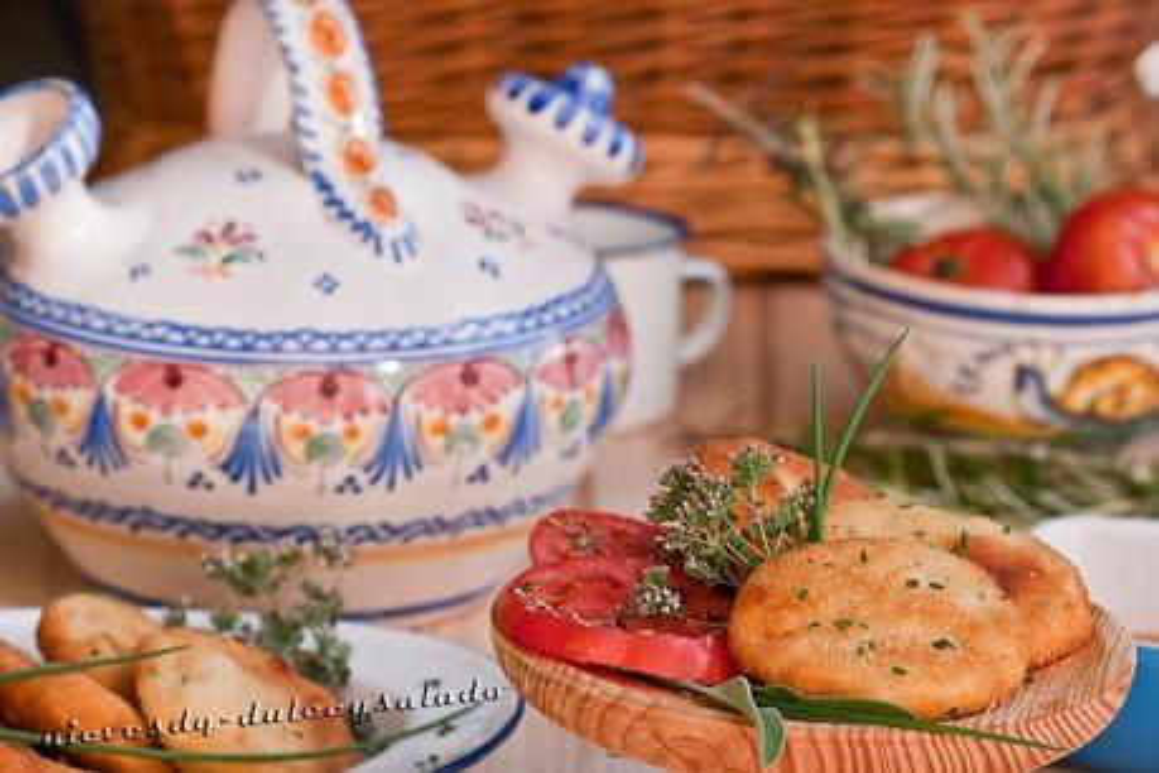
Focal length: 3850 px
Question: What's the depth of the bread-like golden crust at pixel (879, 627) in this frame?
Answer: approx. 108.6 centimeters

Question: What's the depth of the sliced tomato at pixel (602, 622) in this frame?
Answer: approx. 110.7 centimeters

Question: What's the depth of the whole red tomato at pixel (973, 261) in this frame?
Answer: approx. 165.0 centimeters

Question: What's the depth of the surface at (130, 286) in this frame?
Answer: approx. 139.2 centimeters

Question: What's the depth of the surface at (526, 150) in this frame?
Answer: approx. 152.1 centimeters

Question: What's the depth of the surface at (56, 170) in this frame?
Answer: approx. 137.2 centimeters

